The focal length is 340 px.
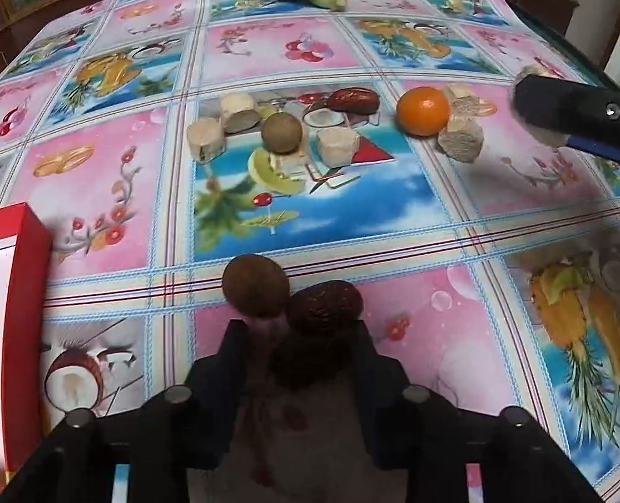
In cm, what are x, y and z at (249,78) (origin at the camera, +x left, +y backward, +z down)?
(4.4, -22.6, -12.7)

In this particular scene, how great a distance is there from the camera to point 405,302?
139 mm

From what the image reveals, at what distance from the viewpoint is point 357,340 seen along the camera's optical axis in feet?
0.365

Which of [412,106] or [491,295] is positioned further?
[412,106]

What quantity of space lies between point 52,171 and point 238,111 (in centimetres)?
13.7

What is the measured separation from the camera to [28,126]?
0.688 ft

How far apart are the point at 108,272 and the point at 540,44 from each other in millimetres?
538

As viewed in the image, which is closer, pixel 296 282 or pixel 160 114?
pixel 296 282

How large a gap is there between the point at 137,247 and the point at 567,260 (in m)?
0.226

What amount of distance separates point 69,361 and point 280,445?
0.321 ft

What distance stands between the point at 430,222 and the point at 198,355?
12.2cm

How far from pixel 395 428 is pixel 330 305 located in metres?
0.056

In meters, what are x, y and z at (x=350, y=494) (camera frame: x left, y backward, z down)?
(-0.015, -0.099, 0.086)

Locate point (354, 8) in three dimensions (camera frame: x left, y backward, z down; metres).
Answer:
(-0.055, -0.323, -0.282)

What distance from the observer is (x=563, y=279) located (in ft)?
0.475

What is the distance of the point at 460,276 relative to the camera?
0.146 metres

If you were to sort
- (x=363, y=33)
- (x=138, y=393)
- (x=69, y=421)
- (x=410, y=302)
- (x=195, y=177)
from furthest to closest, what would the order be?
(x=363, y=33)
(x=195, y=177)
(x=410, y=302)
(x=138, y=393)
(x=69, y=421)

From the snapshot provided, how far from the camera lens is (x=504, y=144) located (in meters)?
0.196

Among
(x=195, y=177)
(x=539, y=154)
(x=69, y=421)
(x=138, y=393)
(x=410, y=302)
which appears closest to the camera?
(x=69, y=421)

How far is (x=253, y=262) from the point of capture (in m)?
0.124

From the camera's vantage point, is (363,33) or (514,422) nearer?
(514,422)

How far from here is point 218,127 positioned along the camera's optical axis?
17.6cm

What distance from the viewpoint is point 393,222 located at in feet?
0.528
